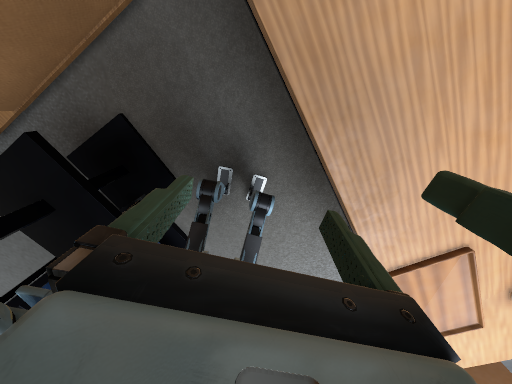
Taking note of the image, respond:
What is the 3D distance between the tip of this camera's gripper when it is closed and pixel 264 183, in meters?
1.051

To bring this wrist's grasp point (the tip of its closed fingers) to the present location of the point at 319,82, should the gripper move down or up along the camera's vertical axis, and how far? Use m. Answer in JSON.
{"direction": "up", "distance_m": 0.200}

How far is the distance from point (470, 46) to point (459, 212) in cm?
38.8

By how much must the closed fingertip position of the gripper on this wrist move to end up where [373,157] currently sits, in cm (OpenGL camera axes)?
(23.5, 8.0, -21.9)

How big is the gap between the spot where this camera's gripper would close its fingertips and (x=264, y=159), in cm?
102.8

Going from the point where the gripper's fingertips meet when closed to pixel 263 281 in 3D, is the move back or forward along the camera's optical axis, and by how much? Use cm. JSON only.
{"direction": "back", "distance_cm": 9.4}

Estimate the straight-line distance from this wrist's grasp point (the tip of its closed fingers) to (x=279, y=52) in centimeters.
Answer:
28.5

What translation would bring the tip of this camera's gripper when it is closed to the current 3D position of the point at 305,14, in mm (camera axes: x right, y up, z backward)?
(73, 282, -129)

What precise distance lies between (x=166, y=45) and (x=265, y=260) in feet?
5.017

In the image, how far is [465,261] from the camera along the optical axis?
475mm

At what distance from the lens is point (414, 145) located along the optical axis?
1.177 feet

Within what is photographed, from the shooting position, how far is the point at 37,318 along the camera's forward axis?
3.7 cm

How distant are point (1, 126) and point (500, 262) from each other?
2.274 meters

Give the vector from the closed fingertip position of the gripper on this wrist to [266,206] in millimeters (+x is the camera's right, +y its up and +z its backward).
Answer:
(40, -50, -609)

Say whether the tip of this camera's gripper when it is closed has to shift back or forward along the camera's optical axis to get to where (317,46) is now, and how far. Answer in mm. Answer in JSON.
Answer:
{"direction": "forward", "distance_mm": 145}

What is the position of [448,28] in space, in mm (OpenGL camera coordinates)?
(296, 252, -283)

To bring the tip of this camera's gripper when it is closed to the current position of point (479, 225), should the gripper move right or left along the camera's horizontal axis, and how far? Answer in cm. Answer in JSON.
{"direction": "right", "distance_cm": 10.0}

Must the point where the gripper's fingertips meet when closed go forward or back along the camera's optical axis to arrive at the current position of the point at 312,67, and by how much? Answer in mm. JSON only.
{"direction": "forward", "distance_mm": 157}

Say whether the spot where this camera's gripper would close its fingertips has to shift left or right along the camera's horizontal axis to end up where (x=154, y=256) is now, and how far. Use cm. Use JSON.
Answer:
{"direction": "left", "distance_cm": 3.4}

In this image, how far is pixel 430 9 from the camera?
27.4 cm
